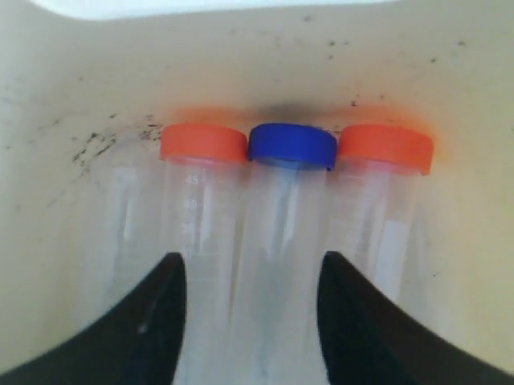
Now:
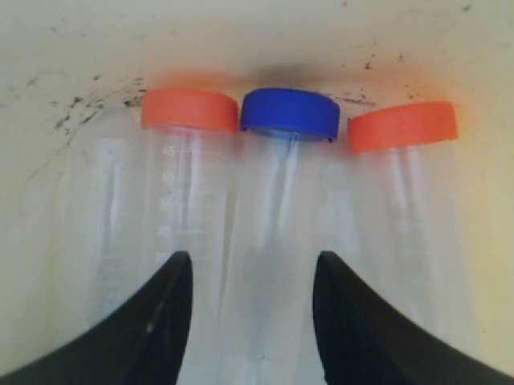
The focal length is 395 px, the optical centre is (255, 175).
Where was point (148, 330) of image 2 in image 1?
on the gripper
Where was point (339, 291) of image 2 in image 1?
on the gripper
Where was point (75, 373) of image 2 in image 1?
on the gripper
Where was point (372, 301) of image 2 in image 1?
on the gripper
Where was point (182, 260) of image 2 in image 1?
on the gripper
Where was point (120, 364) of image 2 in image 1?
on the gripper
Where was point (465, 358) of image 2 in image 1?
on the gripper
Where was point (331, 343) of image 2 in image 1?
on the gripper
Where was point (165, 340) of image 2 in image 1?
on the gripper
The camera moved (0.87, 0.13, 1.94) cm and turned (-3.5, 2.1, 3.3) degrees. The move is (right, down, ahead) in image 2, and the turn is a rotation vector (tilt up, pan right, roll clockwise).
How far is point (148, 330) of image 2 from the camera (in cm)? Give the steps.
Same point in image 1: it moves with the camera, so can't triangulate
Estimated depth ≈ 7.5 cm
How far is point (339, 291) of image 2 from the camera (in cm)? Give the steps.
Same point in image 1: it moves with the camera, so can't triangulate
Estimated depth ≈ 9.3 cm
